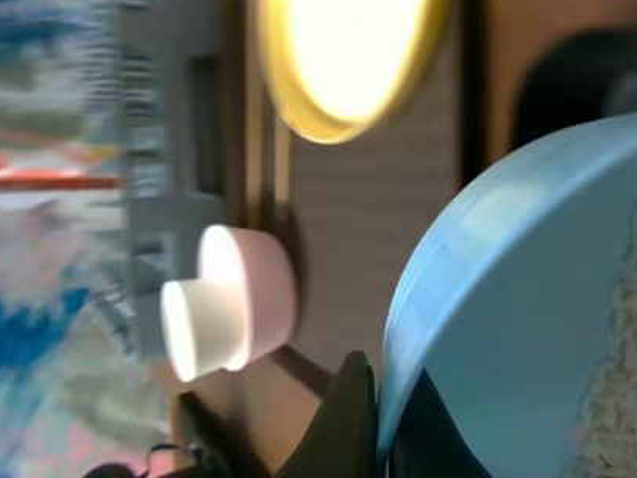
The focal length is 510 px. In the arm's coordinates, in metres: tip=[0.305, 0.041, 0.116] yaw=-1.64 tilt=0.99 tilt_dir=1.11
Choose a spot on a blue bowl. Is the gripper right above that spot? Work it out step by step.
Blue bowl: at (498, 321)
Spot straight below the gripper: (462, 363)
Offset right in the image ≈ 0.004 m
Offset up in the image ≈ 0.009 m
Image right, in the arm's axes = (cos(yaw), sin(yaw)) = (cos(-1.64), sin(-1.64)) = (-0.069, -0.998)
Image up, in the arm's axes = (-sin(yaw), cos(yaw)) = (0.998, -0.069)
Move = offset right × image right + offset up × image up = 0.004 × (-0.069, -0.998) + 0.009 × (0.998, -0.069) = (0.009, -0.005) m
Target = tip + move = (0.305, 0.041) + (0.009, -0.005) = (0.314, 0.036) m
Distance to move = √(0.009² + (-0.005)²) = 0.010 m
Lined up (within 0.02 m)? 0.010 < 0.02, so yes
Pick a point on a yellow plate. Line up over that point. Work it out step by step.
Yellow plate: at (347, 50)
Spot straight below the gripper: (462, 363)
Offset right in the image ≈ -0.200 m
Offset up in the image ≈ 0.107 m
Image right, in the arm's axes = (cos(yaw), sin(yaw)) = (cos(-1.64), sin(-1.64)) = (-0.069, -0.998)
Image up, in the arm's axes = (-sin(yaw), cos(yaw)) = (0.998, -0.069)
Move = offset right × image right + offset up × image up = -0.200 × (-0.069, -0.998) + 0.107 × (0.998, -0.069) = (0.121, 0.192) m
Target = tip + move = (0.305, 0.041) + (0.121, 0.192) = (0.426, 0.233) m
Distance to move = √(0.121² + 0.192²) = 0.227 m
Lined up to begin with (within 0.02 m)? 0.227 ≥ 0.02, so no
